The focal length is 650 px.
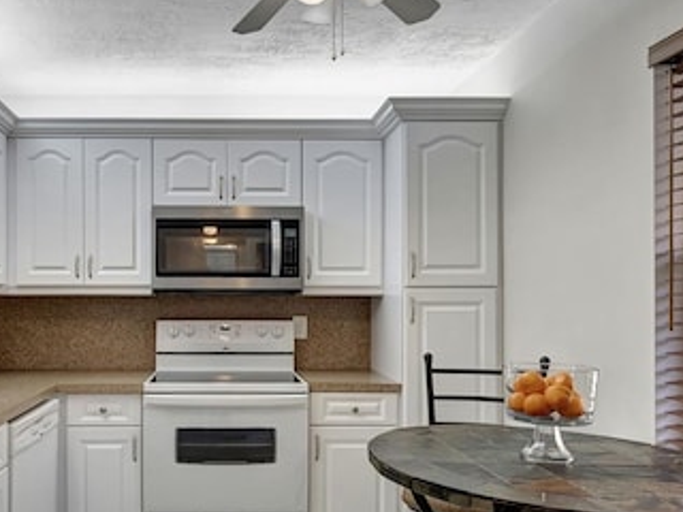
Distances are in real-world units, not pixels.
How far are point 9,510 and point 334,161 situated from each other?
2.23 metres

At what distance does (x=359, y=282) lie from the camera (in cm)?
336

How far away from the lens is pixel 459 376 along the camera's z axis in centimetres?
308

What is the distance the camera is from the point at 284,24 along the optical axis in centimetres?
283

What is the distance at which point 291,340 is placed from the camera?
136 inches

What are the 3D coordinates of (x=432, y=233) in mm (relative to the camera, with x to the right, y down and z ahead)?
(397, -92, 3162)

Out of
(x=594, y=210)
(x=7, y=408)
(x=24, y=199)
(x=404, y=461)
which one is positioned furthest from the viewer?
(x=24, y=199)

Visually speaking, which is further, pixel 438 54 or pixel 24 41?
pixel 438 54

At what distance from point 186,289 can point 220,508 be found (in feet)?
3.49

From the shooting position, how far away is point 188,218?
313 centimetres

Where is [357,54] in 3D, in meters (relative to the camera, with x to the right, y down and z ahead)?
(0.05, -0.94, 3.23)

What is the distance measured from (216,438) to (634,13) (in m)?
2.22

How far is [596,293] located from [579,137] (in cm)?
58

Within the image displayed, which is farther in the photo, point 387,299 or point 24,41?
point 387,299

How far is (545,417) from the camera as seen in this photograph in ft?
5.60

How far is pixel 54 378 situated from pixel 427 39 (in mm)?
2370

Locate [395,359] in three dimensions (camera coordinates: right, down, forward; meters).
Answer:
(0.25, 0.51, 3.19)

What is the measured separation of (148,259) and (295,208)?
2.57ft

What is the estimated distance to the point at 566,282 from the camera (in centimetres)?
263

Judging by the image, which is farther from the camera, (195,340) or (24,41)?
(195,340)

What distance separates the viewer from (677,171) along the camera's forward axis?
2131mm

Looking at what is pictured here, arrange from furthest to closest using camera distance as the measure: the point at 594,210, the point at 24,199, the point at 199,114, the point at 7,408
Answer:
the point at 199,114 > the point at 24,199 > the point at 594,210 > the point at 7,408

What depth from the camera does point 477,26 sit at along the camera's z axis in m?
3.06
